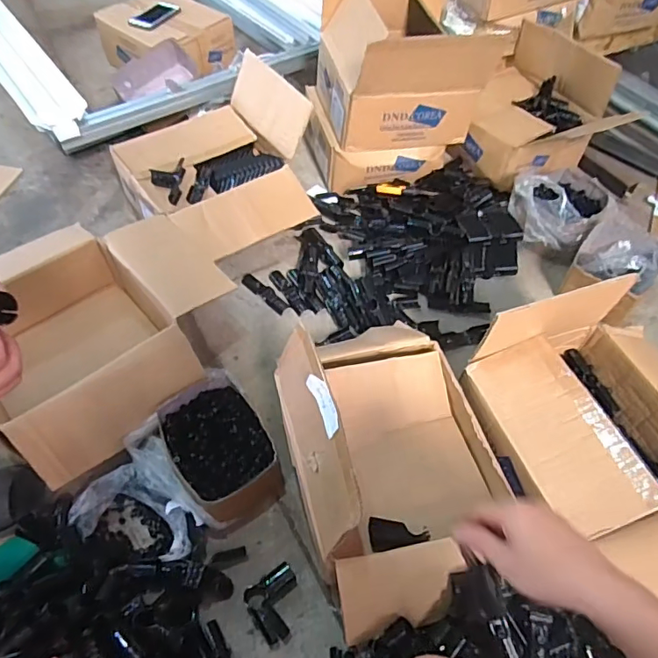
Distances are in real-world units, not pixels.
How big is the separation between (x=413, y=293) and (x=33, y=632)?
85.7 centimetres

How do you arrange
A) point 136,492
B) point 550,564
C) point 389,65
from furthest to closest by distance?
point 389,65
point 136,492
point 550,564

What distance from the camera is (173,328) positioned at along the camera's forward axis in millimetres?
875

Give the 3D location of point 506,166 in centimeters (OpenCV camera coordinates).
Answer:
(41.9, -38.3, 123.5)

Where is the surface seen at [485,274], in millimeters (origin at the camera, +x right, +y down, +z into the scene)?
(339, -117, 1120)

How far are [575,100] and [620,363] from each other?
2.577 feet

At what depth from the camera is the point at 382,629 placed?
2.216ft

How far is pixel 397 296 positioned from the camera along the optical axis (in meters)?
1.09

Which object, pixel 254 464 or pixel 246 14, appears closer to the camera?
pixel 254 464

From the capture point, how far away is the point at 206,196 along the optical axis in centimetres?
111.0

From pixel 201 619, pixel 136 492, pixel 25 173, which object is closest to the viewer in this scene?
pixel 201 619

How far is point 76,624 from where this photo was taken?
64.1 centimetres

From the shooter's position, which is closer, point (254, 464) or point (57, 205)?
point (254, 464)

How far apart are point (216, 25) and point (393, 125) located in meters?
0.69

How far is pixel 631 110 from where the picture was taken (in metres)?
1.37

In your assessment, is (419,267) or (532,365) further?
(419,267)

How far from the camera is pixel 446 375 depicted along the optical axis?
85.2cm

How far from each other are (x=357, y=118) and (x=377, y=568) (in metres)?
0.90

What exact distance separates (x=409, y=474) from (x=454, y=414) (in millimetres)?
132

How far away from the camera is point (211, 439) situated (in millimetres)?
846

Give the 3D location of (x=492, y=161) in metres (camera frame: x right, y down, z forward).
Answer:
(0.396, -0.404, 1.268)

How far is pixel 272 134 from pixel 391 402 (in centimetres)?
73.4

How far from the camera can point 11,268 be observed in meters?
0.97
